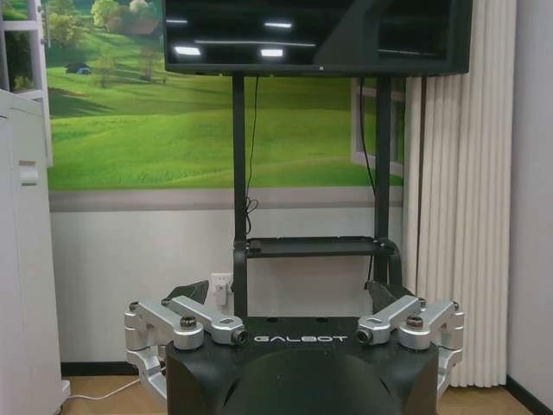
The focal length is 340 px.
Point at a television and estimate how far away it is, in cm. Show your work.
Position in the image: (333, 38)
Opposite edges: (165, 38), (470, 38)
Apparent size = 470 - 165 = 305 px
Physical size: about 94.5 cm
Distance from the camera = focal length * physical size / apparent size = 340 * 94.5 / 305 = 105.3 cm
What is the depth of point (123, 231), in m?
1.338
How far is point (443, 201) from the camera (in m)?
1.193
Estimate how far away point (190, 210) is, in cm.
133.3
